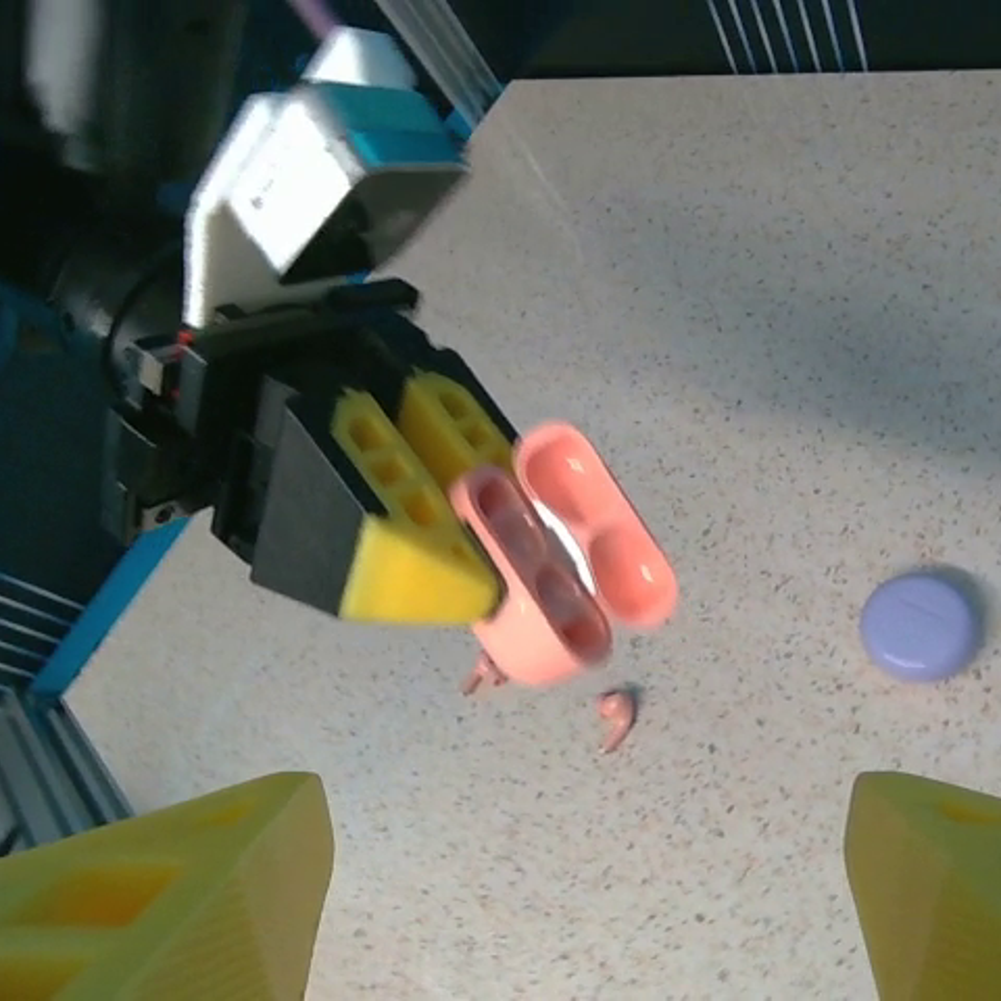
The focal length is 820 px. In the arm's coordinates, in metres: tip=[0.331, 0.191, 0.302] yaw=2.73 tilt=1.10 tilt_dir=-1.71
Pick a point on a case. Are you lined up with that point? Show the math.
Case: pixel (530, 559)
Spot straight below the gripper: (945, 959)
Offset right in the picture ≈ -0.052 m
Offset up in the picture ≈ 0.081 m
Picture right, in the arm's axes = (cos(yaw), sin(yaw)) = (cos(2.73), sin(2.73)) = (-0.916, 0.400)
Picture up, in the arm's axes = (-sin(yaw), cos(yaw)) = (-0.400, -0.916)
Move = offset right * picture right + offset up * picture up = -0.052 * (-0.916, 0.400) + 0.081 * (-0.400, -0.916) = (0.015, -0.095) m
Target = tip + move = (0.331, 0.191) + (0.015, -0.095) = (0.346, 0.096) m
Length of the move = sqrt(0.015^2 + (-0.095)^2) = 0.096 m
Lined up (within 0.02 m)? 0.096 >= 0.02, so no
